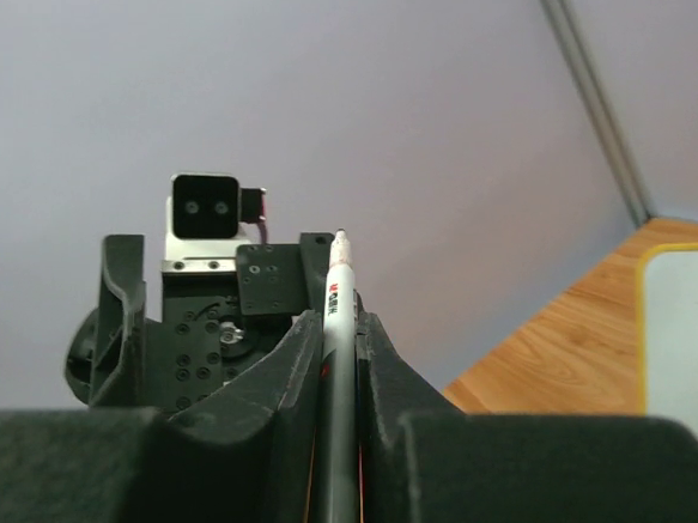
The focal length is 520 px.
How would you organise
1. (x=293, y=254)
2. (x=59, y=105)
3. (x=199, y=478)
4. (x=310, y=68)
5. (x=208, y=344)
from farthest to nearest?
(x=310, y=68) > (x=59, y=105) > (x=293, y=254) > (x=208, y=344) > (x=199, y=478)

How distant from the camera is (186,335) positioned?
0.271 metres

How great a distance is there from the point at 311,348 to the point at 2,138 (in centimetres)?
66.0

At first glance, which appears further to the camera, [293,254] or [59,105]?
[59,105]

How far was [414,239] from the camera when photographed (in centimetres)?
79.1

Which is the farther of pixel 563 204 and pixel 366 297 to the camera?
pixel 563 204

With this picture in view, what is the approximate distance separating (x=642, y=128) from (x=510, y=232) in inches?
10.18

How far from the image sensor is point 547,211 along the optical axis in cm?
84.9

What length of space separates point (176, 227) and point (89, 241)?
0.406 metres

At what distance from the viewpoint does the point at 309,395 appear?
0.099 metres

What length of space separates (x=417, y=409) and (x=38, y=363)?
2.393 ft

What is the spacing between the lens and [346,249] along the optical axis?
18.4 cm

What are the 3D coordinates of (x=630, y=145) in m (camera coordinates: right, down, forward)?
(0.465, -0.192, 0.831)

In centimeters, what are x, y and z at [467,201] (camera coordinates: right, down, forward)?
(18.6, -9.4, 80.3)

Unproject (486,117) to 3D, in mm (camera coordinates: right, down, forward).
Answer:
(213, -222, 786)

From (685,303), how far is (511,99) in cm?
50.2

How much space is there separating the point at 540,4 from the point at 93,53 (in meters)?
0.637

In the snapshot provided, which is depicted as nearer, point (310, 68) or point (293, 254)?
point (293, 254)

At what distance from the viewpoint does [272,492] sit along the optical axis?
6.5 centimetres

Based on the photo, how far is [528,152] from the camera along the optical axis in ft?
2.684

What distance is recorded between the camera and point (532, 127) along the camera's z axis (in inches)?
31.93

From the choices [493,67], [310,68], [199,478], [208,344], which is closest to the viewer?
[199,478]

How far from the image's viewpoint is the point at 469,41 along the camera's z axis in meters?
0.754
